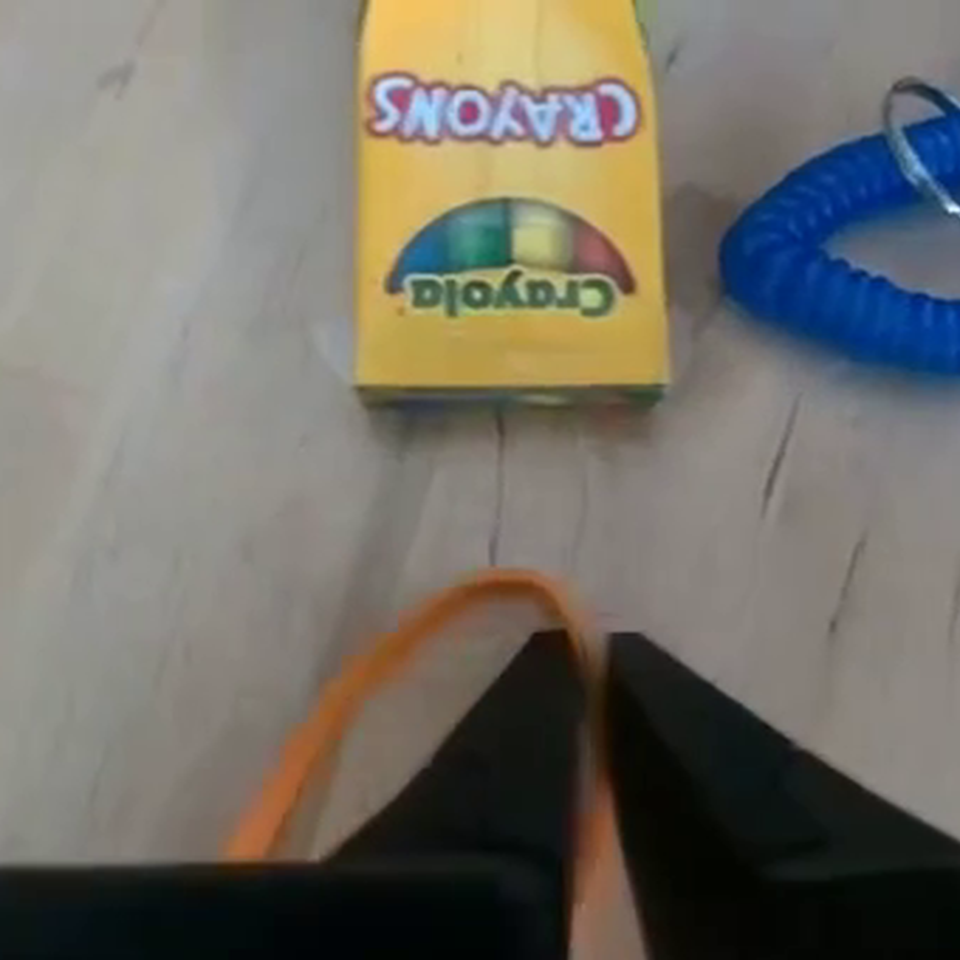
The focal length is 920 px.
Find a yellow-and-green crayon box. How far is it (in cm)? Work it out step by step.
Position in the image: (509, 193)
Edges: (359, 200), (659, 200)
Size in pixels = 659 − 359 = 300 px
Physical size ≈ 3.0 cm
Depth = focal length × physical size / size in pixels = 920 × 3.0 / 300 = 9.2 cm
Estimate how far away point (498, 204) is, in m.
0.091
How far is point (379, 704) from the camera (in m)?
0.091
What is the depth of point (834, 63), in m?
0.105
